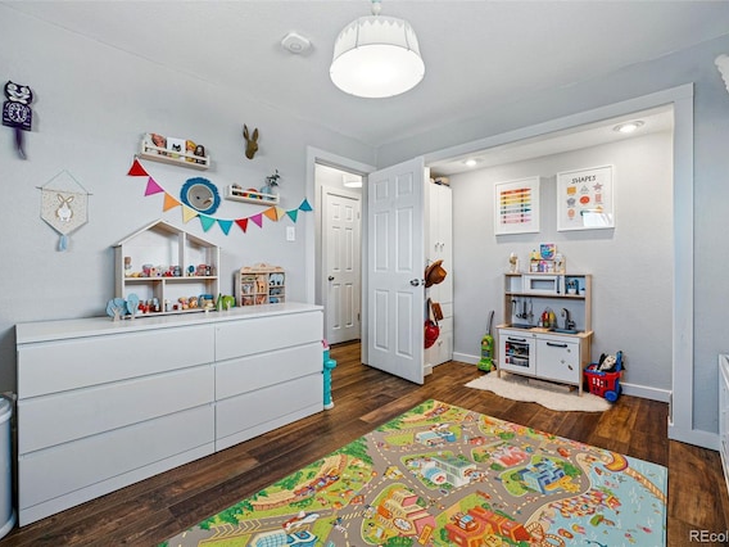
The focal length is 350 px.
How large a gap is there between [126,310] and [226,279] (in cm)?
78

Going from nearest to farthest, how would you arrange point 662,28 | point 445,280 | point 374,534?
point 374,534
point 662,28
point 445,280

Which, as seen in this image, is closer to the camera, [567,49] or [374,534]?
[374,534]

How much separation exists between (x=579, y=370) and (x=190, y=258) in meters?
3.45

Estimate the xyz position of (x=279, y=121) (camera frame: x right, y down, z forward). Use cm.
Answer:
(-78, -138, 315)

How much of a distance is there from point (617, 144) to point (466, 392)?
2.78 m

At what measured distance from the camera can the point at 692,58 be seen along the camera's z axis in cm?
227

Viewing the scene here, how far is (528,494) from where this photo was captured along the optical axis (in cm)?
179

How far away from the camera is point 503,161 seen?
13.2 ft

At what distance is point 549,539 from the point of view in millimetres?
1492

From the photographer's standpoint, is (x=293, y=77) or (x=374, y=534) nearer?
(x=374, y=534)

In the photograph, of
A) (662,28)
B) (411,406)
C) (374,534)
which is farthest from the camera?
(411,406)

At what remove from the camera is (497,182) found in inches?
163

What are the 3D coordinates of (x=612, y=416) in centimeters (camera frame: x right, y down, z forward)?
(195, 113, 276)

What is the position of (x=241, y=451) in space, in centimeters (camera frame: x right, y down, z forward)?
(-79, 114, 223)

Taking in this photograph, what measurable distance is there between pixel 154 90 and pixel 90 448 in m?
2.27

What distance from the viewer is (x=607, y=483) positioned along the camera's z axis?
6.16 feet

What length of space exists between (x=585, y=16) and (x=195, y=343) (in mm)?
2987

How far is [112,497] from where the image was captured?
1772 mm

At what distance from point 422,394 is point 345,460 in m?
1.31

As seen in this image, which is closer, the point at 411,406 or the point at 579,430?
the point at 579,430

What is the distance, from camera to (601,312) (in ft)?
11.5

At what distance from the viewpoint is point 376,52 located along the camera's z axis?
1391mm
